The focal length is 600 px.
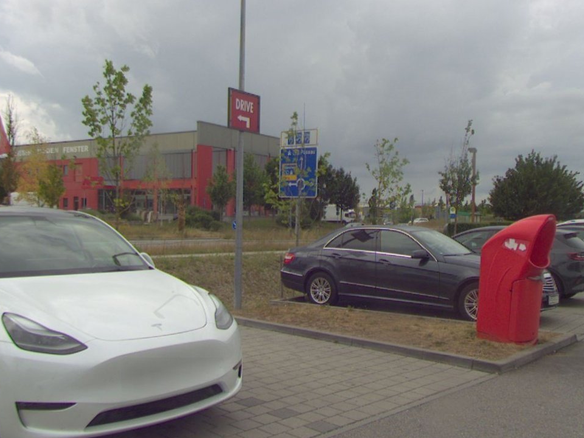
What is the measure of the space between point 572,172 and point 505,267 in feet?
168

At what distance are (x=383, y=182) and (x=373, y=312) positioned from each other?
1343 cm

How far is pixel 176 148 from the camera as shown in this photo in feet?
259

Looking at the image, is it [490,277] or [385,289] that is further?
[385,289]

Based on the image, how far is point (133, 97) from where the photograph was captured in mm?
13159

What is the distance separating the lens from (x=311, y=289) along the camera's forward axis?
10.9m

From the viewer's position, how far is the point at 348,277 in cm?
1049

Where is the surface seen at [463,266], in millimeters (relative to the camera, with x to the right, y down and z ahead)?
(2586, 697, 9266)

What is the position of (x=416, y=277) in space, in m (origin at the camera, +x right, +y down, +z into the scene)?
(1.99, 0.90, 9.76)

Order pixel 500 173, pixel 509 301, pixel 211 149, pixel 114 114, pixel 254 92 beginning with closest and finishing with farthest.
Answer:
1. pixel 509 301
2. pixel 254 92
3. pixel 114 114
4. pixel 500 173
5. pixel 211 149

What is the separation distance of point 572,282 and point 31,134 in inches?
1555

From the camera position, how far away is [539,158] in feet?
149

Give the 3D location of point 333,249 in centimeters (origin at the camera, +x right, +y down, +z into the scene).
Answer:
(73, 53, 1078)

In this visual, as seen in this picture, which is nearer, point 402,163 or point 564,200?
point 402,163

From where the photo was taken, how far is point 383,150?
75.0ft

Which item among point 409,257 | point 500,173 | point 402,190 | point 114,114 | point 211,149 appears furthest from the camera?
point 211,149

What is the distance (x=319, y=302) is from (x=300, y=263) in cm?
90

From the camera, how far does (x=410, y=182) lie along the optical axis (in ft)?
72.4

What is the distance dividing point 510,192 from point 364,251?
38.1 m

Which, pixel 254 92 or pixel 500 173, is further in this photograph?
pixel 500 173

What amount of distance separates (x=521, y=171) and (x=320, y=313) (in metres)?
39.2

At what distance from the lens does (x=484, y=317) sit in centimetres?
747

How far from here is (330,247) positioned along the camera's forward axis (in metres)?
10.7
